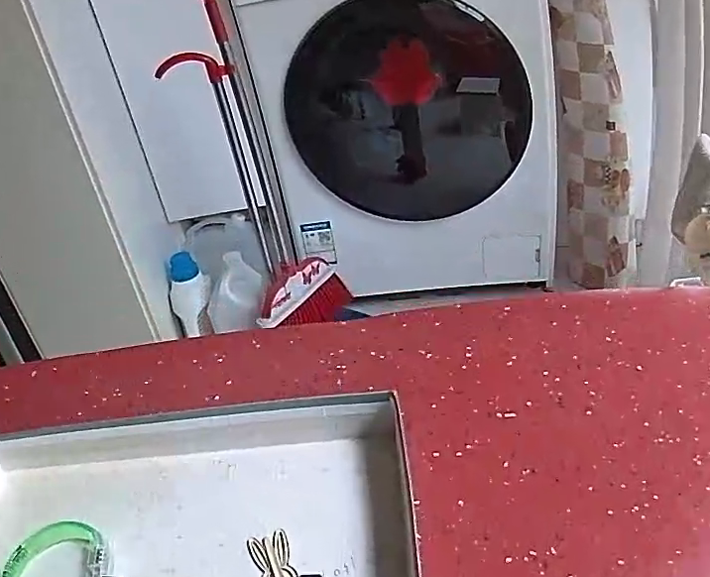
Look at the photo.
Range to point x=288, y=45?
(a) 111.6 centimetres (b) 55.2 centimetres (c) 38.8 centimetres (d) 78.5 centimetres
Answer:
a
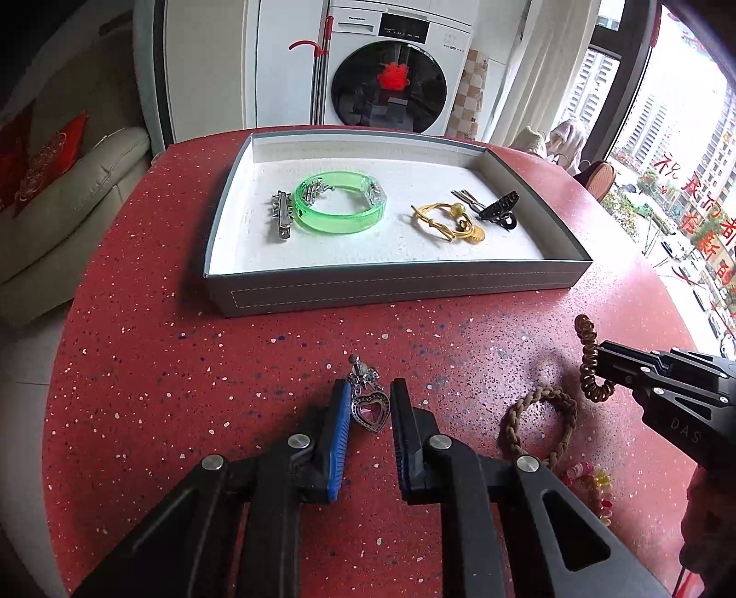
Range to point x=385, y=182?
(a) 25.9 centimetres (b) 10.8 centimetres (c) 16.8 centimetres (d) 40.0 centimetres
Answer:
a
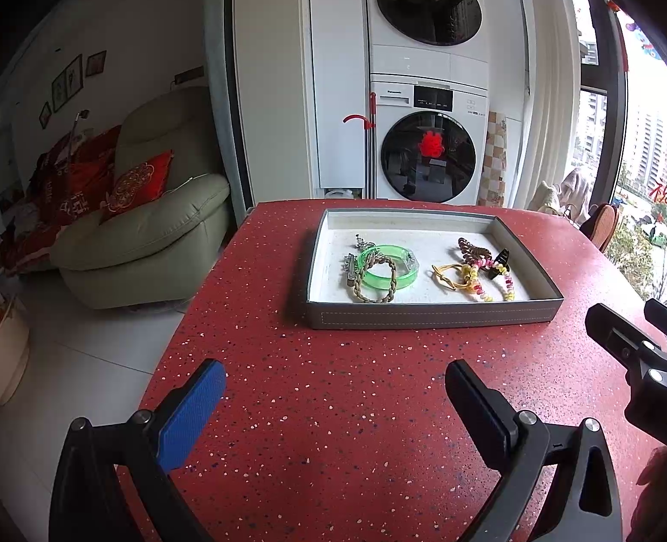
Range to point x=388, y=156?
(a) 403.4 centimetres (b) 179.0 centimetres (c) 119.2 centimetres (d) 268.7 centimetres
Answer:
c
